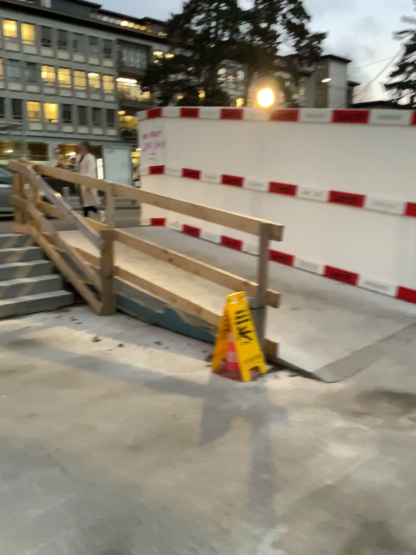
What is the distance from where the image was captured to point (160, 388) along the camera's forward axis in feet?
10.8

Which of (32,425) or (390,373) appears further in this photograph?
(390,373)

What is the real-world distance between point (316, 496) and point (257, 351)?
4.68 feet

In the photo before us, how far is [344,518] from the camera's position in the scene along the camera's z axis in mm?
1992

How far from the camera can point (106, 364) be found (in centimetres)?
380

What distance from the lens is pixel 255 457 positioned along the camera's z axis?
2422 mm

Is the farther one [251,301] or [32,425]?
[251,301]

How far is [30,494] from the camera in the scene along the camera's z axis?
7.05 ft

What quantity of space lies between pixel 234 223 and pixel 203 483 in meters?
2.12

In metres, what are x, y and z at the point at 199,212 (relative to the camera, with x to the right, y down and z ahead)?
(-0.07, -0.53, 4.12)

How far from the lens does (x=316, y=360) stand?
11.9ft

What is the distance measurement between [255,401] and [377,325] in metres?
1.92

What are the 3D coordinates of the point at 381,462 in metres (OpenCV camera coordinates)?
(0.90, 0.99, 2.38)

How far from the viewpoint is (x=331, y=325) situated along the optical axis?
4348mm

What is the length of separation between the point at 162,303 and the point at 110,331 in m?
0.61

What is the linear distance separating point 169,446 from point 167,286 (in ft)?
7.99

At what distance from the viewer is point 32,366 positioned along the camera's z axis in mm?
3787

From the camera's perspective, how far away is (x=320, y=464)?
7.75ft

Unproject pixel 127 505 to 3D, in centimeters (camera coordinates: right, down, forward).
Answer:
(-36, 105, 207)

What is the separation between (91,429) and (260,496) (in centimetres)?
111
